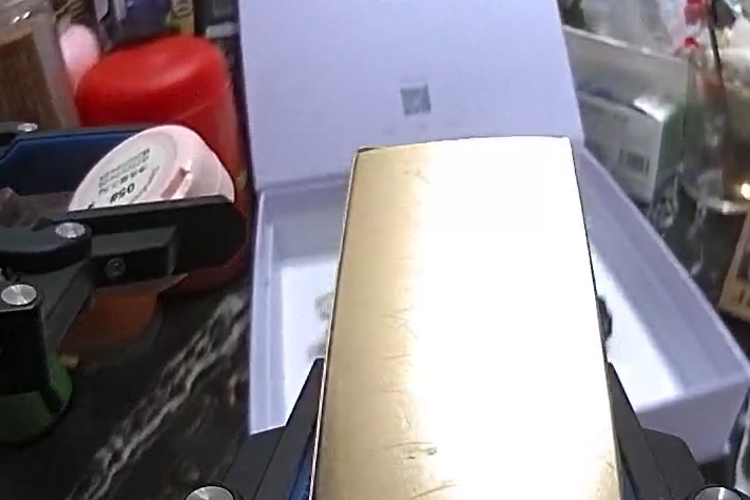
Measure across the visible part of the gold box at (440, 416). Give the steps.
True size ≈ 4.4 cm
Endpoints: (318, 419), (611, 413)
Size in pixels = √((611 - 318)² + (419 - 413)²) = 293 px
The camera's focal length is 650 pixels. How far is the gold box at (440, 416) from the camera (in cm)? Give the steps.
Distance = focal length · true size / size in pixels = 650 · 4.4 / 293 = 9.8 cm
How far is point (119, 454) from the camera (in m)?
0.30
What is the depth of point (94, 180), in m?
0.17
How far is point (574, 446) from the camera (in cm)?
8.9
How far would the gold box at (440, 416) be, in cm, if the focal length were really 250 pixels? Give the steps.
Distance = focal length · true size / size in pixels = 250 · 4.4 / 293 = 3.8 cm
